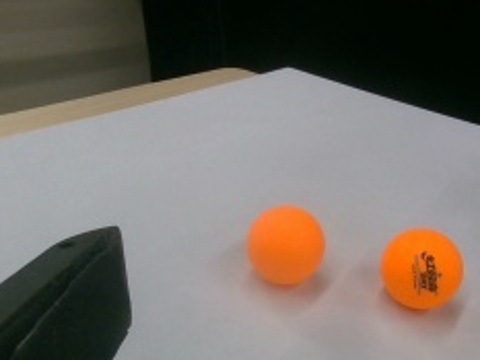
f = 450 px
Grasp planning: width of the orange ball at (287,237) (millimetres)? About 37 millimetres.
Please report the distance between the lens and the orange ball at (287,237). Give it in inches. About 8.5 inches.
